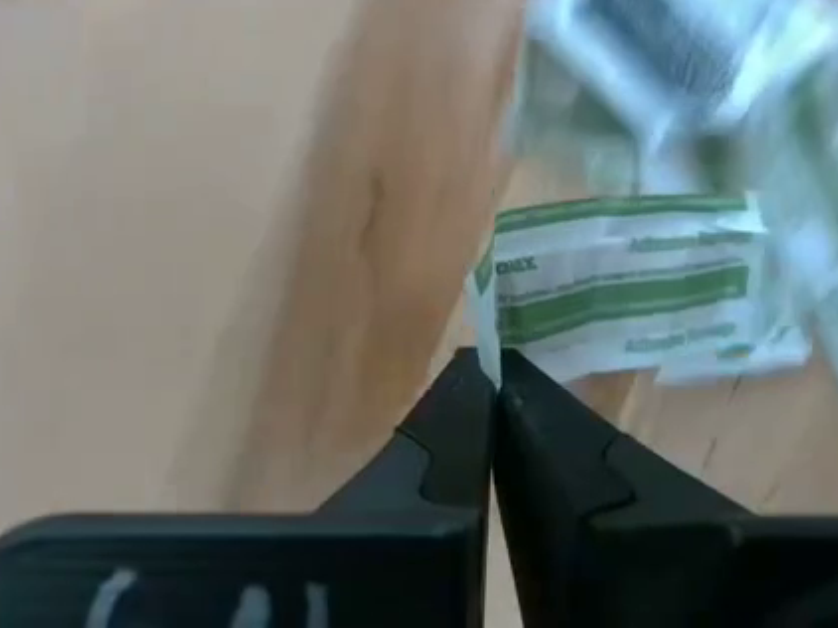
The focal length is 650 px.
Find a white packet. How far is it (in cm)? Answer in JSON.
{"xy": [614, 283], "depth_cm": 13.1}
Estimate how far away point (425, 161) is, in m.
0.133
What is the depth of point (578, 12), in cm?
13.1
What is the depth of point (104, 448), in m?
0.130
